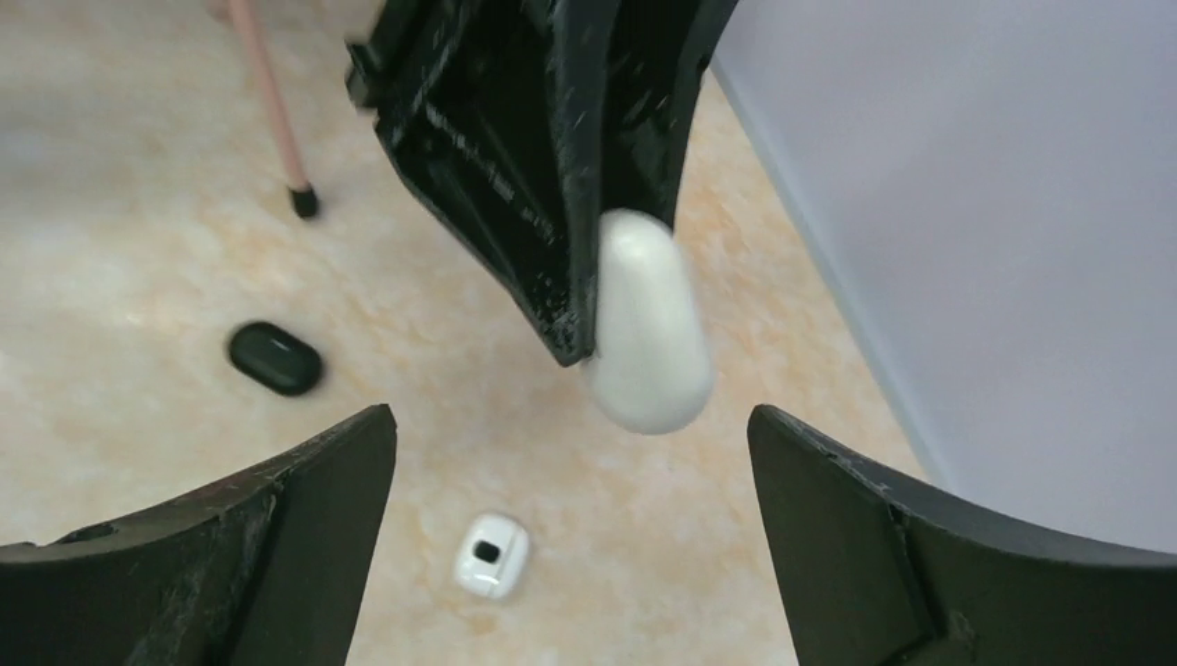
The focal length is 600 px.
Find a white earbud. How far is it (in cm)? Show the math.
Location: (647, 371)
Edge pixels: (608, 213), (663, 434)
Span in the image = sqrt((663 - 608)^2 + (434 - 213)^2) = 228 px
Actual span: about 6.3 cm
Distance = focal length * actual span / span in the image = 600 * 6.3 / 228 = 16.6 cm
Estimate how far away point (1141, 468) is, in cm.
44.0
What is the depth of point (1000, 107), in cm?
44.5
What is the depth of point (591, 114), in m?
0.140
